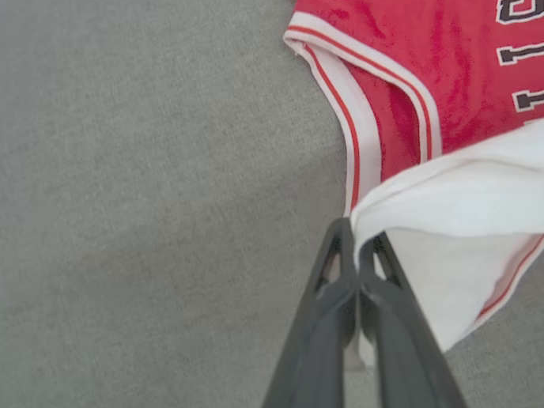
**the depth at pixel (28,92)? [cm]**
approximately 33 cm

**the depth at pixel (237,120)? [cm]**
approximately 27 cm

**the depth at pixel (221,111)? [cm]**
approximately 28 cm

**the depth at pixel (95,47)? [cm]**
approximately 32 cm

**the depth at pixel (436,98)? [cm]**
approximately 23 cm

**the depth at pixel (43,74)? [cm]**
approximately 33 cm

